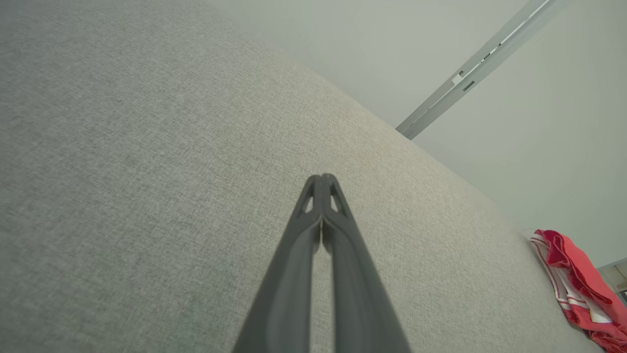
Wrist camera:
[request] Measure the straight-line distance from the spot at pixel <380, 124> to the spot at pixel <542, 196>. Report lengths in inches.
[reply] 34.9
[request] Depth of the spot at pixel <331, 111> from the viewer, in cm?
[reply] 33.5
